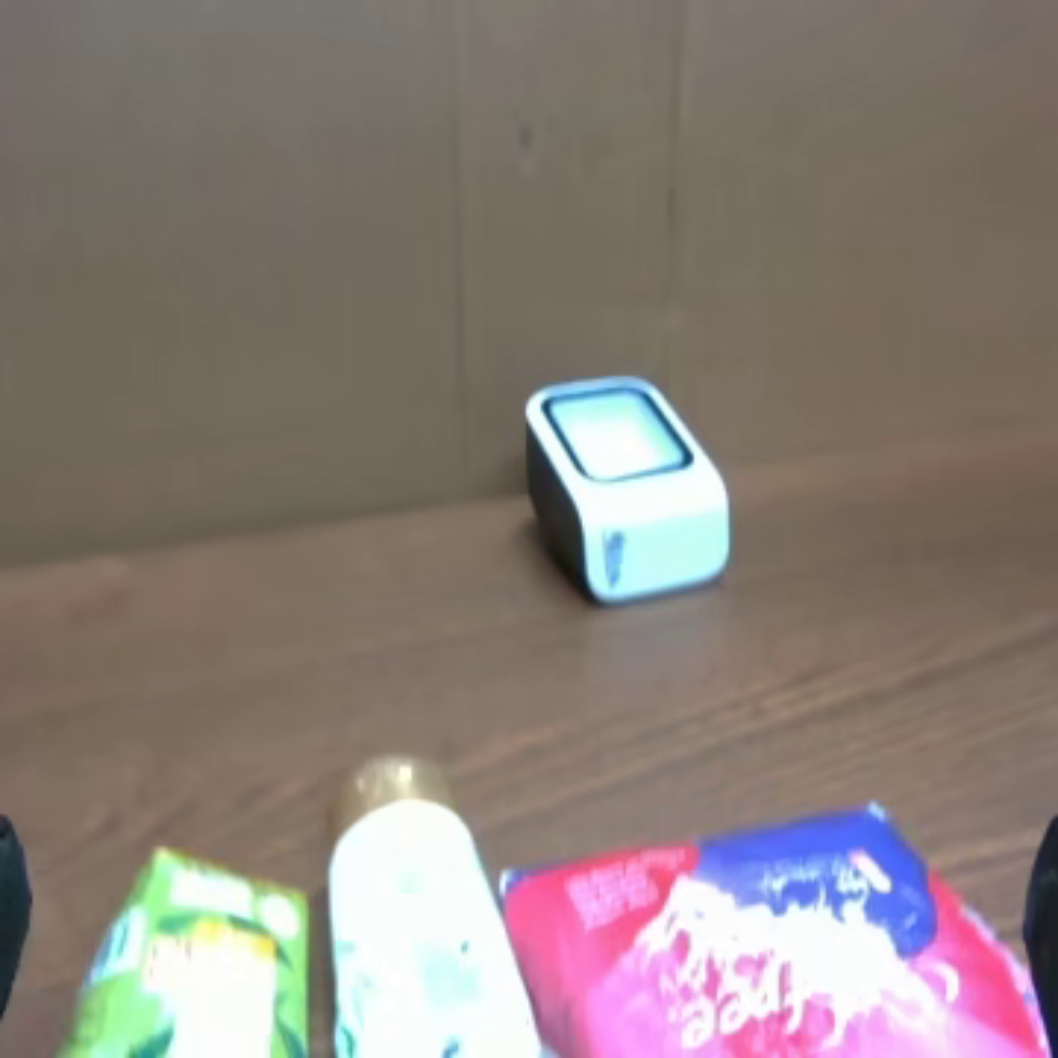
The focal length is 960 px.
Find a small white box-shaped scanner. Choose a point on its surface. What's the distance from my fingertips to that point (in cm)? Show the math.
Where the fingertips would meet: at (499, 869), depth ~ 9.5 cm
Small white box-shaped scanner: at (627, 486), depth ~ 52.5 cm
Ahead = object depth - fingertip depth = 52.5 - 9.5 = 43.0 cm
Right of the fingertips ~ 6.6 cm
Down from the fingertips ~ -5.8 cm
Total distance = sqrt(ahead**2 + right**2 + down**2) = sqrt(43.0**2 + 6.6**2 + (-5.8)**2) = 43.9 cm
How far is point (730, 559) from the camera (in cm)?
57.7
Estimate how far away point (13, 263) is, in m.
0.544
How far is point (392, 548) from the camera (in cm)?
60.9
